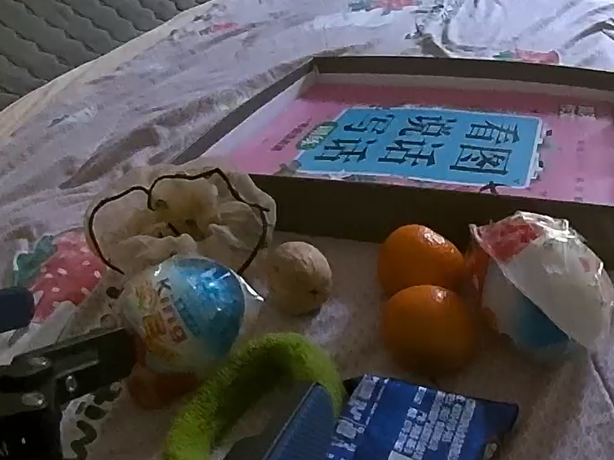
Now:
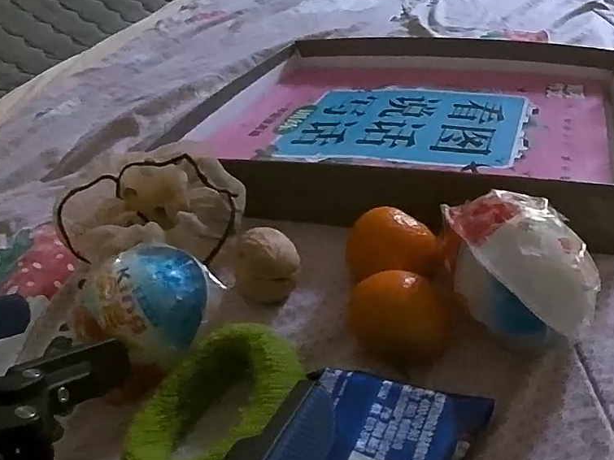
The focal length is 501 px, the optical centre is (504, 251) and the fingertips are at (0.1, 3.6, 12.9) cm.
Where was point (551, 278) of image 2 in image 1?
[572, 294]
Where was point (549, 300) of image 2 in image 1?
[570, 315]
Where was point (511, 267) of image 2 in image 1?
[537, 284]
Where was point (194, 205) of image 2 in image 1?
[225, 218]
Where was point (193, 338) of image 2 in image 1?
[230, 347]
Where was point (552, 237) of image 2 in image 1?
[573, 257]
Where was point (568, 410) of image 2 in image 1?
[585, 416]
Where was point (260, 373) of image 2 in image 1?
[298, 380]
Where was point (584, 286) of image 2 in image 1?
[601, 302]
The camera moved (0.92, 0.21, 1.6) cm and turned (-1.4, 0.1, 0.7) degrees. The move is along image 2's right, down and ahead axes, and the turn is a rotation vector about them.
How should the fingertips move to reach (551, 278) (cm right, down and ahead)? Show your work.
Same point in image 1: (572, 294)
Lens distortion: small
Corrected for the turn = (572, 294) rotated by (1.4, -0.1, -0.7) degrees = (571, 281)
Shift in x = 571 − 551 = 20 px
Pixels from centre = 571 − 504 = 67 px
Depth = (focal length × move right − pixels from centre × move ahead) ÷ shift = (501 × 0.92 − 67 × 1.6) ÷ 20 = (460.92 − 107.2) ÷ 20 = 353.72 ÷ 20 = 17.7 cm
Right of the camera = (x − centre x) × depth ÷ focal length = (551 − 504) × 17.7 ÷ 501 = 1.7 cm
Down from the camera = (y − centre y) × depth ÷ focal length = (278 − 251) × 17.7 ÷ 501 = 1.0 cm
Offset = (right, down, depth) − fingertips = (1.7, 1.0, 17.7) − (0.1, 3.6, 12.9) = (1.6, -2.6, 4.8) cm
Would closing now pinch that exact spot? no
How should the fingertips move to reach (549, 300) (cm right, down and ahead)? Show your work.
Same point in image 1: (570, 315)
Lens distortion: small
Corrected for the turn = (570, 315) rotated by (1.4, -0.1, -0.7) degrees = (570, 302)
Shift in x = 570 − 549 = 21 px
Pixels from centre = 570 − 504 = 66 px
Depth = (focal length × move right − pixels from centre × move ahead) ÷ shift = (501 × 0.92 − 66 × 1.6) ÷ 21 = (460.92 − 105.6) ÷ 21 = 355.32 ÷ 21 = 16.9 cm
Right of the camera = (x − centre x) × depth ÷ focal length = (549 − 504) × 16.9 ÷ 501 = 1.5 cm
Down from the camera = (y − centre y) × depth ÷ focal length = (300 − 251) × 16.9 ÷ 501 = 1.7 cm
Offset = (right, down, depth) − fingertips = (1.5, 1.7, 16.9) − (0.1, 3.6, 12.9) = (1.4, -1.9, 4.0) cm
Would closing now pinch that exact spot? no
